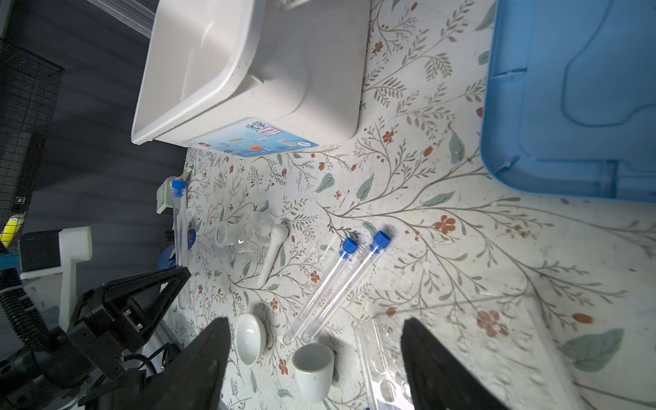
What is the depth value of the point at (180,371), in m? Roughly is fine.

0.07 m

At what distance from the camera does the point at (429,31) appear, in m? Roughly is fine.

0.24 m

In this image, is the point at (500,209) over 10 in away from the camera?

no

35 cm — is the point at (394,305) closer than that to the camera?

yes

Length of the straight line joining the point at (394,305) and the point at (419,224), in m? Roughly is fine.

0.08 m

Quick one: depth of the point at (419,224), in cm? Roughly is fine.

22 cm

